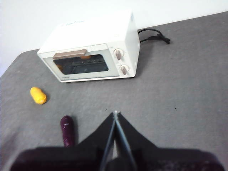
What does the oven seen at (x=93, y=50) measure across?
25.2 cm.

For this image, determine the depth of the potato seen at (x=84, y=57).
60.2 cm.

Report the point-to-point distance between the potato seen at (x=84, y=57) and the oven seen at (x=93, y=50).
5.8 cm.

What is the length of the oven seen at (x=93, y=50) at its widest or tallest, whichever is longer?
40.4 cm.

